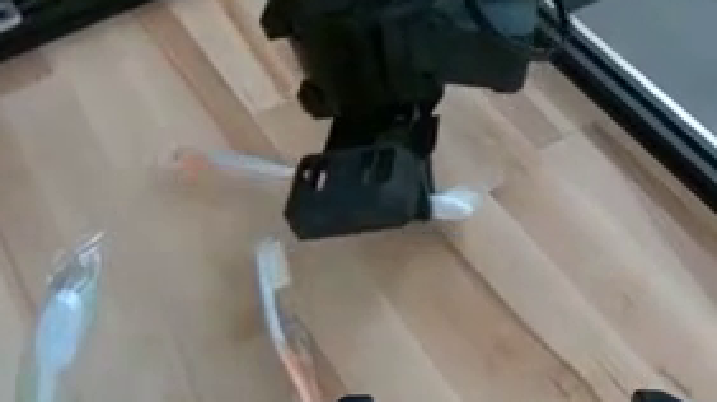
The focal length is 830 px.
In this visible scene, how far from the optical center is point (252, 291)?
457 mm

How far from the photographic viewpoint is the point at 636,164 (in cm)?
48.4

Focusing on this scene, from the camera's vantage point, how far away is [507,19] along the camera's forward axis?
0.36 m

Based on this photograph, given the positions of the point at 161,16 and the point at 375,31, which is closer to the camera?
the point at 375,31

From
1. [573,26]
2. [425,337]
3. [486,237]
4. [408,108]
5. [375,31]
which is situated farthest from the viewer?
[573,26]

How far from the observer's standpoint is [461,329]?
0.43 m

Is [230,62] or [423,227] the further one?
[230,62]

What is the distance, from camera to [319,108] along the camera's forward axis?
399mm

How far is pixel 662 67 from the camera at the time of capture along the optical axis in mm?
1736

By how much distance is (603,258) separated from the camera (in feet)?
1.46

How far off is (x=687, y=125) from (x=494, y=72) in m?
0.17

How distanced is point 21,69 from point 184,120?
134 mm

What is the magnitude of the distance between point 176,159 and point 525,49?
24.5cm

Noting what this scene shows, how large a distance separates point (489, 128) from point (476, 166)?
3.2cm

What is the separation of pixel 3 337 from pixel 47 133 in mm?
152

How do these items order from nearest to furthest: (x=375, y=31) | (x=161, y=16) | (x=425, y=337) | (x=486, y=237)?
(x=375, y=31) → (x=425, y=337) → (x=486, y=237) → (x=161, y=16)

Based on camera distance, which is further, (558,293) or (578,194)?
(578,194)

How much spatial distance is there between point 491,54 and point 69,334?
0.701 ft

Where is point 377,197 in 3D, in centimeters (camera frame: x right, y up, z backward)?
(0.9, 0.1, -34.4)

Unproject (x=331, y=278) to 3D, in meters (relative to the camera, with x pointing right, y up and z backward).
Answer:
(-0.014, -0.043, -0.457)

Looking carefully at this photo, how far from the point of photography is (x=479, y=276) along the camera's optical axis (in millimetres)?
447

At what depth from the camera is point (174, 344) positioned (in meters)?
0.44

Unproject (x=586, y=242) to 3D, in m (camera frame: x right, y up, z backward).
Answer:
(0.127, -0.023, -0.453)
